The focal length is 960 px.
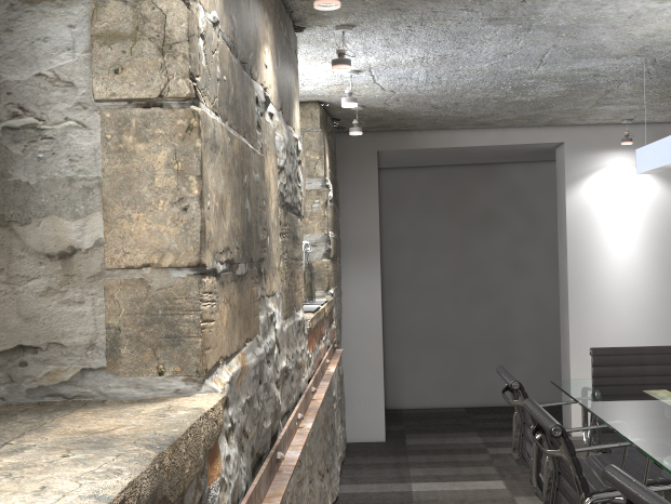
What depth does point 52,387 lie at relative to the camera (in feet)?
5.25

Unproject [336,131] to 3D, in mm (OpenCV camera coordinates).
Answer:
(9, -827, 6600)

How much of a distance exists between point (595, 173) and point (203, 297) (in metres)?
5.36

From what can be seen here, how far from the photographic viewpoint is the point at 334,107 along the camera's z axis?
554cm

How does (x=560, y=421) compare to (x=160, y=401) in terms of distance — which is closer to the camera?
(x=160, y=401)

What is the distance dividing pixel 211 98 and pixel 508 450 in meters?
4.90

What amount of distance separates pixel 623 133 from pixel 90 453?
18.7ft

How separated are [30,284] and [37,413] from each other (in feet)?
0.75

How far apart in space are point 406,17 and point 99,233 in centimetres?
212

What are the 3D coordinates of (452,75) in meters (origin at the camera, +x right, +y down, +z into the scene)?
(0.56, -0.85, 4.60)

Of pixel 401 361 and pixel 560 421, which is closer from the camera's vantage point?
pixel 560 421

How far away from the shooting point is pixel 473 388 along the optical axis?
7938mm

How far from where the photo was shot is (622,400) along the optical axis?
3649 mm

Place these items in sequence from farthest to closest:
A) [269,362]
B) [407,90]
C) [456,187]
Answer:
[456,187] → [407,90] → [269,362]

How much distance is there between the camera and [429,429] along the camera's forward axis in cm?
699

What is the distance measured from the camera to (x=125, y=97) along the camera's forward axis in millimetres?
1582

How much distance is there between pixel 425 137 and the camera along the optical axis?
6604 millimetres

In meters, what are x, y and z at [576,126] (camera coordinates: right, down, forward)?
(1.66, -0.87, 6.55)

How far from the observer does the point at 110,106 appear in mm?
1599

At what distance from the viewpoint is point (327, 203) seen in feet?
17.5

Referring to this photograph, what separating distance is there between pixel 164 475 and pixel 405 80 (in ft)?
12.3

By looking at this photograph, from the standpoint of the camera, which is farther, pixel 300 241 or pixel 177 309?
pixel 300 241

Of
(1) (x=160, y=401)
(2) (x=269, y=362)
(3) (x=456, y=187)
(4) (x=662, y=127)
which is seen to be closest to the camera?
(1) (x=160, y=401)
